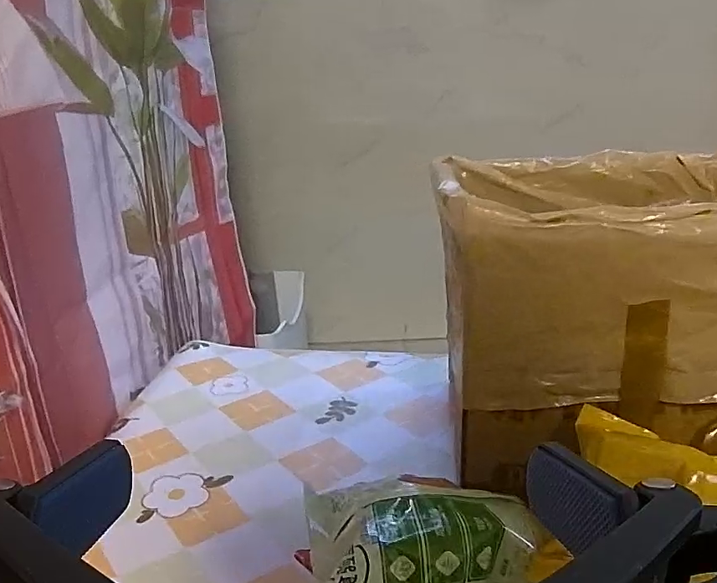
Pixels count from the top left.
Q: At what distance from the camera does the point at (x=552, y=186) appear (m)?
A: 0.522m.
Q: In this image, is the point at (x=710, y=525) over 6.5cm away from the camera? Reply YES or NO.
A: YES.
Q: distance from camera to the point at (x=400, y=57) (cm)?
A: 147.2cm.
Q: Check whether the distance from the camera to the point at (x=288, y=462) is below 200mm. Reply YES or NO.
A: NO.
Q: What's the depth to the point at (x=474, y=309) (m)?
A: 0.364m.
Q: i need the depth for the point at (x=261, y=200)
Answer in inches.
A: 63.3in.
